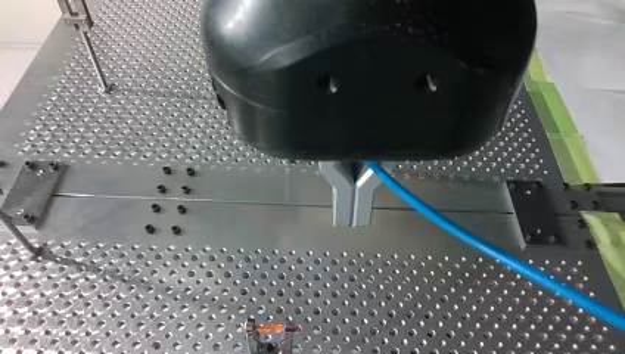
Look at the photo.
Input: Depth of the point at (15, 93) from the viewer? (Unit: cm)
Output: I'd say 65.8 cm.
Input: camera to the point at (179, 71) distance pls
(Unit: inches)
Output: 28.0 in.
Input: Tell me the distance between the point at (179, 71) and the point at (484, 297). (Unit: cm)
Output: Looks like 54.9 cm.
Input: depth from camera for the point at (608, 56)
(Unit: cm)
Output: The depth is 80.1 cm.
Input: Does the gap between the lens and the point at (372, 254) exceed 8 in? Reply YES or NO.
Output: YES.
